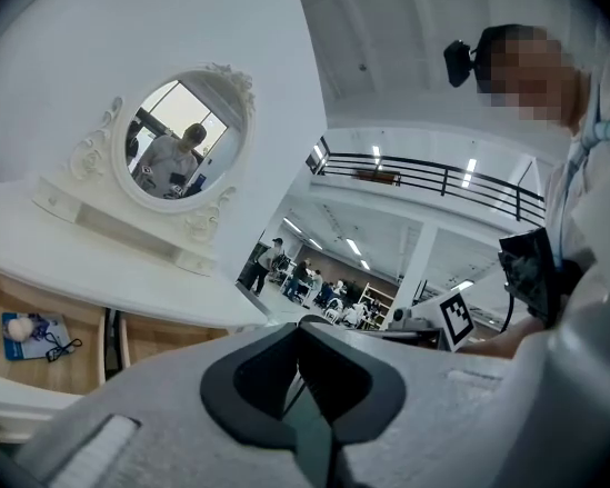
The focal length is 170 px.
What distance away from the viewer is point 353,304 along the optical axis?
15.749 ft

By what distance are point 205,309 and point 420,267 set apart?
2.394 m

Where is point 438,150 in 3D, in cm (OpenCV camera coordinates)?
(326.3, -226.4, 314.2)

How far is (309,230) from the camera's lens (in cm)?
481.2

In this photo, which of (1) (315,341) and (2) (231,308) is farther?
(2) (231,308)

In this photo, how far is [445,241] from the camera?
2301mm

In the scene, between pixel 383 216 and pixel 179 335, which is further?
pixel 383 216

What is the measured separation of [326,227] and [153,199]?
428.2 cm

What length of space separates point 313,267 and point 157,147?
490.3 cm

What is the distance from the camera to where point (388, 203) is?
2565 millimetres

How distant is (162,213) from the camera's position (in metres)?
0.538

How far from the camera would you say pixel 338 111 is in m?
3.753

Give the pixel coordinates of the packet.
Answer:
(36, 336)

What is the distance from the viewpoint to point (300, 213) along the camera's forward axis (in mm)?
4619

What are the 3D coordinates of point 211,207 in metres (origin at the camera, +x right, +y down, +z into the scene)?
(-0.422, -0.166, 0.690)

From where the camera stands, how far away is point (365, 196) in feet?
9.289

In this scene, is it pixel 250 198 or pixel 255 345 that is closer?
pixel 255 345

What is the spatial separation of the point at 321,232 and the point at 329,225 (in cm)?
41.3
